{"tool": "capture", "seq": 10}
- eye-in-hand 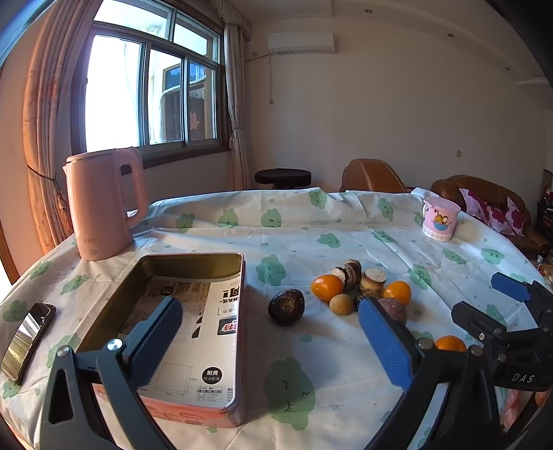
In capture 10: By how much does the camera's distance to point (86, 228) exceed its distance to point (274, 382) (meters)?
Along the optical axis, point (86, 228) is offset behind point (274, 382) by 0.146 metres.
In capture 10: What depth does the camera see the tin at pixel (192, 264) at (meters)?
The tin at pixel (192, 264) appears at a camera distance of 0.273 metres.
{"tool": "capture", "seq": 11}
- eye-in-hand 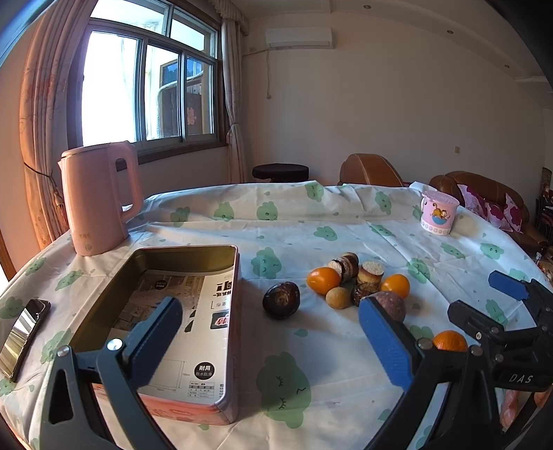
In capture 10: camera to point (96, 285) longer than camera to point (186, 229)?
no
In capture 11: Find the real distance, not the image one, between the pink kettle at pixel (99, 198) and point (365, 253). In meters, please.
A string stretched from the pink kettle at pixel (99, 198) to point (365, 253) would measure 0.495 metres.
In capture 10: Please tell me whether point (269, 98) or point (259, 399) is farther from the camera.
Checking point (269, 98) against point (259, 399), the farther from the camera turns out to be point (269, 98).
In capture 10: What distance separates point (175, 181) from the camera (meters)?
The z-distance from the camera to point (175, 181) is 1.536 metres.
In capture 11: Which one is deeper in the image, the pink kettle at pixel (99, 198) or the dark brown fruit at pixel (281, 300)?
Checking the dark brown fruit at pixel (281, 300) against the pink kettle at pixel (99, 198), the farther from the camera turns out to be the pink kettle.
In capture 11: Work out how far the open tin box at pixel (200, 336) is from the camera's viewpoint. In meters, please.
The open tin box at pixel (200, 336) sits 0.180 metres from the camera.
